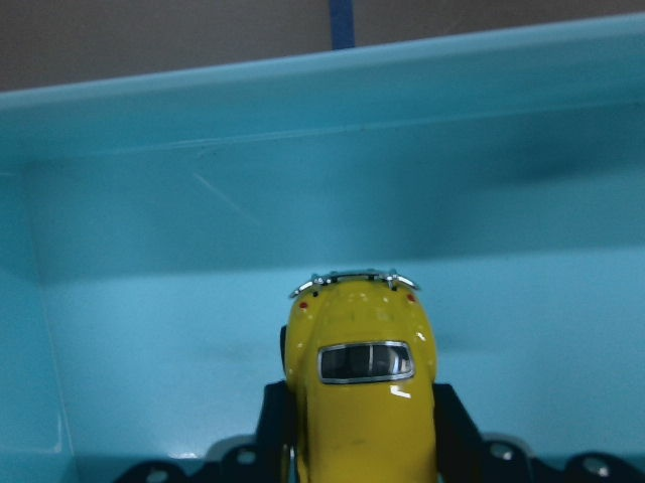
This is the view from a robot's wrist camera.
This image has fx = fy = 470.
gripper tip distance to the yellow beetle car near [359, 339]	4.2 centimetres
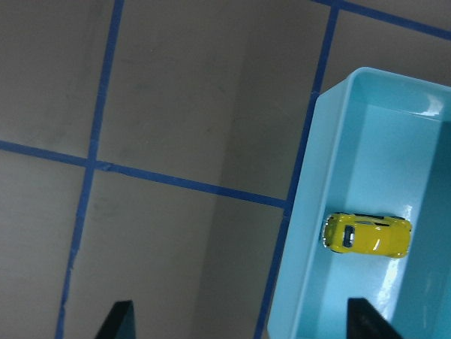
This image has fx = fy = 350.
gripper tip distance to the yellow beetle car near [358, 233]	28.1 centimetres
